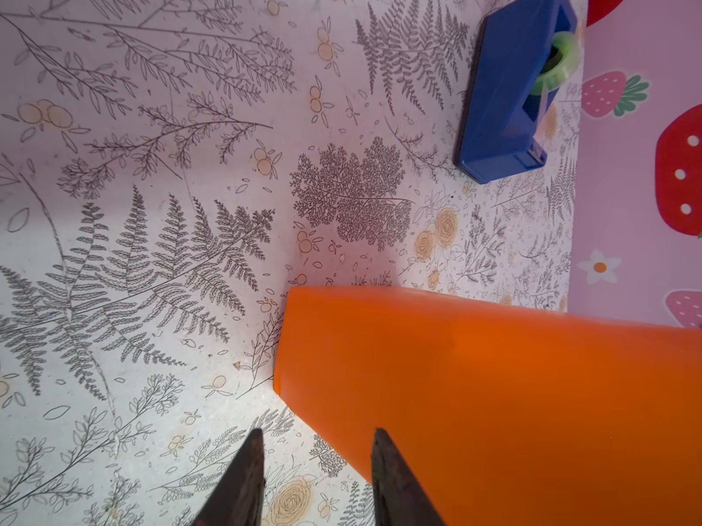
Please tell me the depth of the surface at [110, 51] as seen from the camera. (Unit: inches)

5.6 inches from the camera.

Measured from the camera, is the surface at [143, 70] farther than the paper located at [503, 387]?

Yes

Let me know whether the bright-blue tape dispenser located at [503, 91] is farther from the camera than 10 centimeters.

Yes

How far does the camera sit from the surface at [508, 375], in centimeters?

Somewhere near 10.3 centimeters.

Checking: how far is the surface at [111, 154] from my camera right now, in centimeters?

It's about 14.4 centimeters away.

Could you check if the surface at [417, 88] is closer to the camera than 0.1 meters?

No

